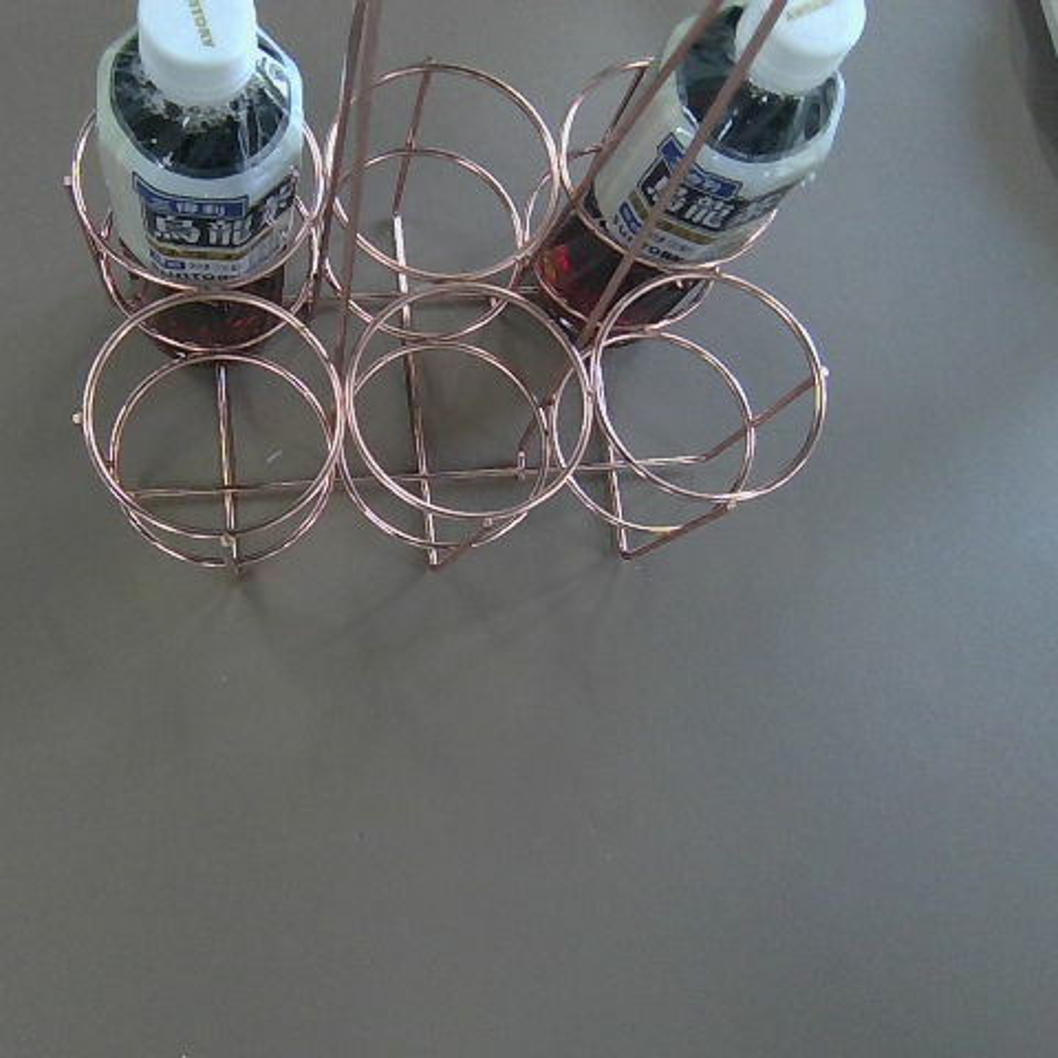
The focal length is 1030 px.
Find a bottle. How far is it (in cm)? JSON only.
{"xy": [199, 120], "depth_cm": 28.1}
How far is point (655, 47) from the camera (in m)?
0.524
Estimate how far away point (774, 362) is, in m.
0.497
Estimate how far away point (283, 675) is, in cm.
43.9
